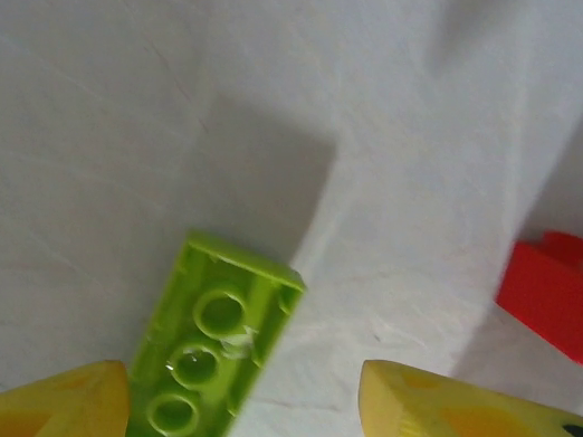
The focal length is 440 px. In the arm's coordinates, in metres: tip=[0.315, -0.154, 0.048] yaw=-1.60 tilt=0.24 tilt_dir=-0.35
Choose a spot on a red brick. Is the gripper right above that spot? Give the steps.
Red brick: pixel (558, 296)
Where the gripper would land: (236, 342)
Offset right in the image: about 0.076 m
Offset up in the image: about 0.014 m
Image right, in the arm's axes = (cos(yaw), sin(yaw)) = (cos(-1.60), sin(-1.60)) = (-0.029, -1.000)
Image up, in the arm's axes = (-sin(yaw), cos(yaw)) = (1.000, -0.029)
Move = offset right * image right + offset up * image up = 0.076 * (-0.029, -1.000) + 0.014 * (1.000, -0.029) = (0.012, -0.076) m
Goal = tip + move = (0.315, -0.154) + (0.012, -0.076) = (0.327, -0.230) m
Length of the move = sqrt(0.012^2 + (-0.076)^2) = 0.077 m
Lined up (within 0.02 m)? 0.077 >= 0.02, so no
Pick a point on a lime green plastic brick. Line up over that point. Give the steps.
Lime green plastic brick: pixel (212, 380)
Where the gripper would land: (236, 342)
Offset right in the image: about -0.006 m
Offset up in the image: about -0.010 m
Image right, in the arm's axes = (cos(yaw), sin(yaw)) = (cos(-1.60), sin(-1.60)) = (-0.029, -1.000)
Image up, in the arm's axes = (-sin(yaw), cos(yaw)) = (1.000, -0.029)
Move = offset right * image right + offset up * image up = -0.006 * (-0.029, -1.000) + (-0.010) * (1.000, -0.029) = (-0.010, 0.006) m
Goal = tip + move = (0.315, -0.154) + (-0.010, 0.006) = (0.305, -0.148) m
Length of the move = sqrt((-0.010)^2 + 0.006^2) = 0.012 m
Already lined up (within 0.02 m)? 0.012 < 0.02, so yes
